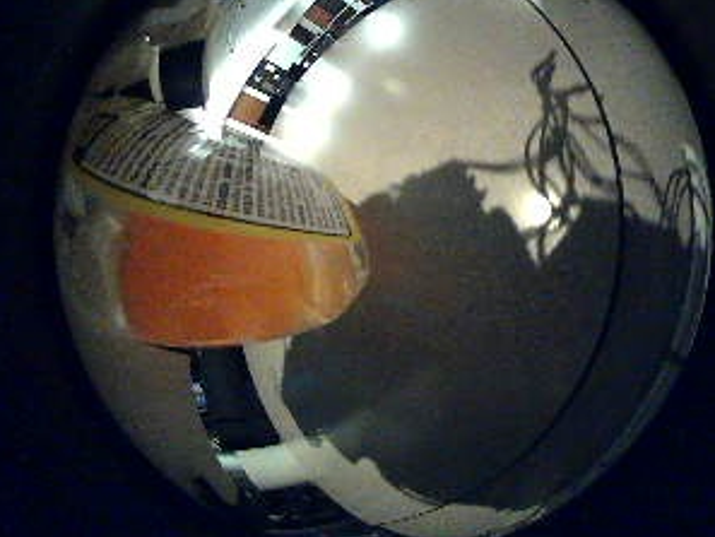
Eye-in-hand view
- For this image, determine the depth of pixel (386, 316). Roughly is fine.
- 7cm.
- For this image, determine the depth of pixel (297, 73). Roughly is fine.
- 107cm.
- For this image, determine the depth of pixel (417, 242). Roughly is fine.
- 7cm.
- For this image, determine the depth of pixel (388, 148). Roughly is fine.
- 8cm.
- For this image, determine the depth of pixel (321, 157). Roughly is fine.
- 13cm.
